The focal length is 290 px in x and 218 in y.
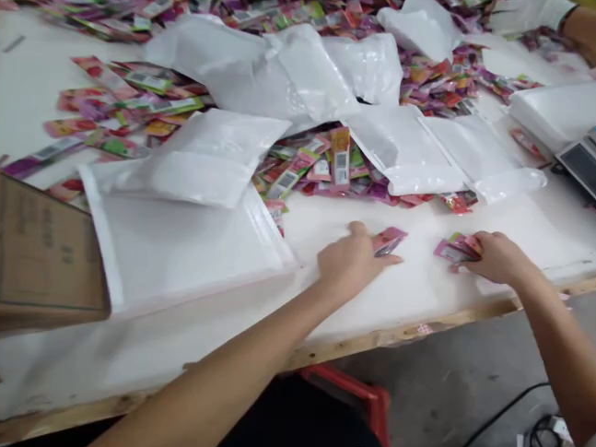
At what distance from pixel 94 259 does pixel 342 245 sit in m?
0.28

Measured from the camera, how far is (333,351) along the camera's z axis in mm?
311

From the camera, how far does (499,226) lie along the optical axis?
39.9 cm

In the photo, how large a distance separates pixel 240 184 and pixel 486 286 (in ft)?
1.21

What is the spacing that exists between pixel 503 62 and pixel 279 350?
0.88 metres

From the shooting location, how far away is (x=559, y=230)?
0.38 metres

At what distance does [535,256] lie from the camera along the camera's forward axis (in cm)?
36.8

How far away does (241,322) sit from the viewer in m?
0.36

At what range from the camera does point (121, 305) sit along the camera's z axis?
0.38 metres

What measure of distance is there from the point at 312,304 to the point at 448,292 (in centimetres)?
19.6

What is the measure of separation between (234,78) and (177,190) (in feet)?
0.70

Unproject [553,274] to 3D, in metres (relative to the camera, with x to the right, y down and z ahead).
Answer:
(0.386, 0.099, 0.348)

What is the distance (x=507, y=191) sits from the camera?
41.5 centimetres

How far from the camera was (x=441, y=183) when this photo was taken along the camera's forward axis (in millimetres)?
390

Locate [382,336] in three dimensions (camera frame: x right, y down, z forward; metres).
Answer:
(0.093, 0.173, 0.310)

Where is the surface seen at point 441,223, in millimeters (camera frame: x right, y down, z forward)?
(214, -3, 408)

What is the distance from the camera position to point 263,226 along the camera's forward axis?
0.42 m

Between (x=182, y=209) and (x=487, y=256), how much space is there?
0.40 m
